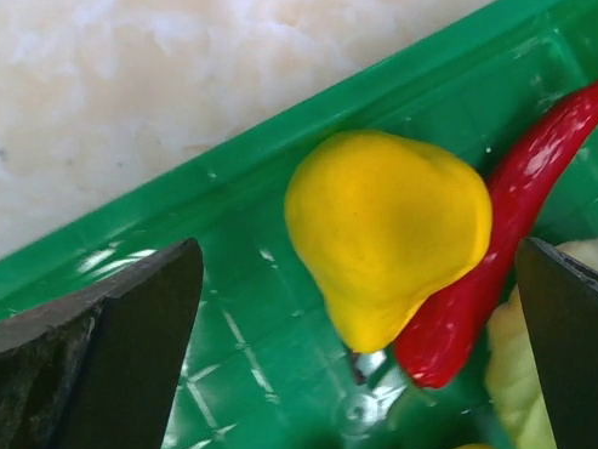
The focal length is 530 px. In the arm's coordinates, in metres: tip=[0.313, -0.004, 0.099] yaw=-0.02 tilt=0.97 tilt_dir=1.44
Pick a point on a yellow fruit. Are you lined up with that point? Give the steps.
Yellow fruit: pixel (388, 200)
Spot straight below the gripper: (352, 247)
Gap right in the picture ≈ 0.011 m
Gap up in the picture ≈ 0.015 m
Picture right, in the arm's axes = (cos(yaw), sin(yaw)) = (cos(-0.02), sin(-0.02)) = (1.000, -0.020)
Picture up, in the arm's axes = (-sin(yaw), cos(yaw)) = (0.020, 1.000)
Move = gap right · picture right + gap up · picture up = 0.011 · (1.000, -0.020) + 0.015 · (0.020, 1.000) = (0.011, 0.015) m
Target = tip + move = (0.313, -0.004) + (0.011, 0.015) = (0.324, 0.011) m
Distance to move = √(0.011² + 0.015²) = 0.019 m
Lined up (within 0.02 m)? 0.019 < 0.02, so yes
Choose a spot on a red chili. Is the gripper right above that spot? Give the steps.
Red chili: pixel (434, 342)
Spot straight below the gripper: (352, 247)
Gap right in the picture ≈ 0.039 m
Gap up in the picture ≈ -0.038 m
Picture right, in the arm's axes = (cos(yaw), sin(yaw)) = (cos(-0.02), sin(-0.02)) = (1.000, -0.020)
Picture up, in the arm's axes = (-sin(yaw), cos(yaw)) = (0.020, 1.000)
Move = gap right · picture right + gap up · picture up = 0.039 · (1.000, -0.020) + (-0.038) · (0.020, 1.000) = (0.038, -0.039) m
Target = tip + move = (0.313, -0.004) + (0.038, -0.039) = (0.351, -0.043) m
Distance to move = √(0.038² + (-0.039)²) = 0.054 m
Lined up (within 0.02 m)? 0.054 ≥ 0.02, so no
